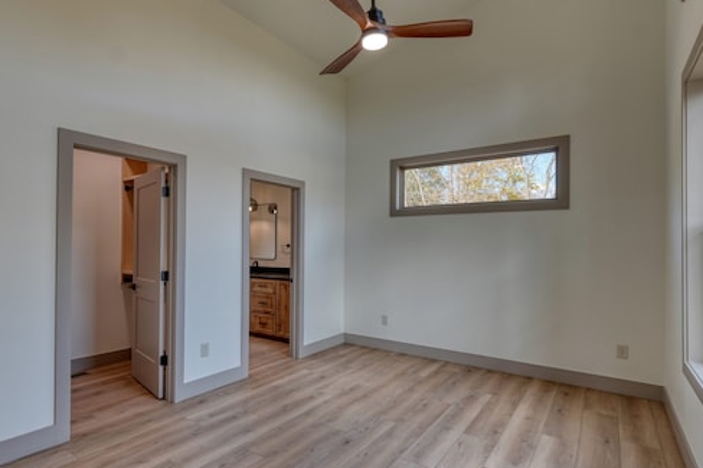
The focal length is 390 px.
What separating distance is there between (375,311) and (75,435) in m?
3.50

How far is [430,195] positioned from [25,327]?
165 inches

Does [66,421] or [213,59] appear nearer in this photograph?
[66,421]

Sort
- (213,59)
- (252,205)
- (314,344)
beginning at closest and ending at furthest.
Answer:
(213,59)
(314,344)
(252,205)

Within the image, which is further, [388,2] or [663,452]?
[388,2]

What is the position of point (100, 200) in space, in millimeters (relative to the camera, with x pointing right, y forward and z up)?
(-2843, 4133, 372)

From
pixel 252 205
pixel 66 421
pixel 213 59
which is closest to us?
pixel 66 421

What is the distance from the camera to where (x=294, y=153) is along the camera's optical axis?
15.2 feet

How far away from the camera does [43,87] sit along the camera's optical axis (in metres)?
2.42

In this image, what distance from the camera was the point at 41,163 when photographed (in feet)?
7.82

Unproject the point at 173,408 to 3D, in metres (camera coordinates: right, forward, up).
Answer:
(-1.49, 3.08, -1.46)

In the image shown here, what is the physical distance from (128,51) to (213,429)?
2971mm

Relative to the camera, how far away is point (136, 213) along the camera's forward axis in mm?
3743

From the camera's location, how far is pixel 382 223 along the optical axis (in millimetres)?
5152

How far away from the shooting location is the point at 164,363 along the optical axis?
10.6 feet

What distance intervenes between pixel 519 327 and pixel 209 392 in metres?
3.20

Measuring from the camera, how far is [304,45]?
464 cm

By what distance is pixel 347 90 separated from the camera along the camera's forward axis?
5.57m

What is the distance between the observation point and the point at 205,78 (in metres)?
3.53

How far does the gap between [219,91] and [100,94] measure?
45.4 inches

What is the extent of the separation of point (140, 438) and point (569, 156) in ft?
14.7

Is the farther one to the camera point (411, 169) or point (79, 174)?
point (411, 169)

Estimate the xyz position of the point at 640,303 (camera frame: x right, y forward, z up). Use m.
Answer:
(2.58, 3.76, -0.63)
